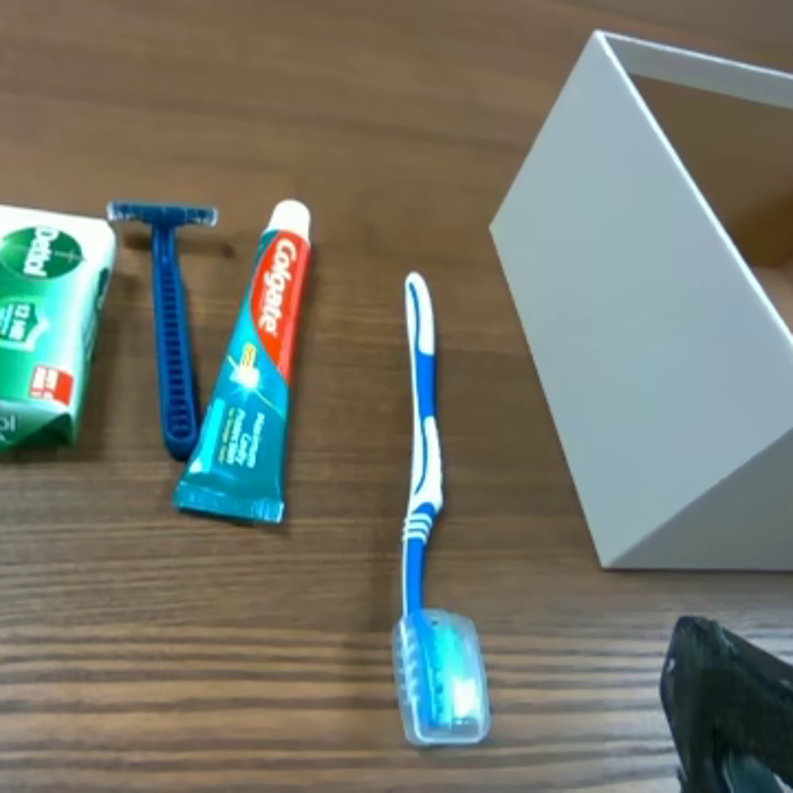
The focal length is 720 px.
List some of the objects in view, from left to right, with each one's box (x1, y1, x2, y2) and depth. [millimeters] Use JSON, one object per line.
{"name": "blue razor", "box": [106, 200, 218, 460], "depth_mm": 249}
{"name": "toothpaste tube", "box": [174, 200, 311, 522], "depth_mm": 232}
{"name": "blue razor", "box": [392, 273, 491, 747], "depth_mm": 202}

